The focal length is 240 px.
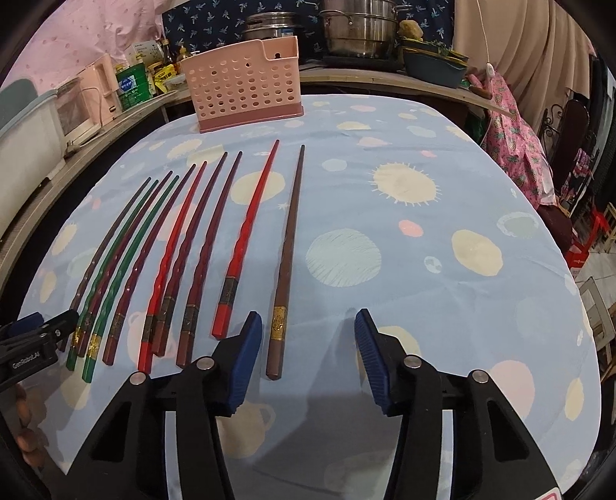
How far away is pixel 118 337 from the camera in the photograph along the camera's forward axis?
0.12m

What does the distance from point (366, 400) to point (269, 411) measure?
48 millimetres

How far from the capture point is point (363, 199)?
0.627 ft

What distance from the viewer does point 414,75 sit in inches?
22.36

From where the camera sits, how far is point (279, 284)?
0.14 meters

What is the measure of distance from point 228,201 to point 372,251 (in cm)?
13.3

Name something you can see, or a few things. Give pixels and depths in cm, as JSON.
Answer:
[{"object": "pink perforated utensil holder", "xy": [244, 92], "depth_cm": 29.9}, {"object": "brown chopstick", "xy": [287, 262], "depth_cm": 15.5}]

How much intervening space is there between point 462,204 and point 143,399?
0.831 feet

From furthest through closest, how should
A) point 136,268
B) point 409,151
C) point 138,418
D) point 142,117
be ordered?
1. point 142,117
2. point 409,151
3. point 136,268
4. point 138,418

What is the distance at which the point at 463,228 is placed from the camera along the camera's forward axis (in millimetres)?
165

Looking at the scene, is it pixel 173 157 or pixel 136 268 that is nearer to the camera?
pixel 136 268

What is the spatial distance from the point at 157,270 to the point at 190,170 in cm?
14.7

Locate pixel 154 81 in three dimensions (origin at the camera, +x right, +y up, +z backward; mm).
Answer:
(-671, 767, -644)

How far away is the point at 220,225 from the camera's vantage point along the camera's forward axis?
7.26 inches

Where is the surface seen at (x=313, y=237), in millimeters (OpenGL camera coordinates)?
(3, 15, -169)

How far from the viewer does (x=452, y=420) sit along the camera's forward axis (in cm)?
8.6

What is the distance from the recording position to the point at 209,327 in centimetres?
13.0

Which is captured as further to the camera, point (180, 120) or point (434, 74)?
point (434, 74)
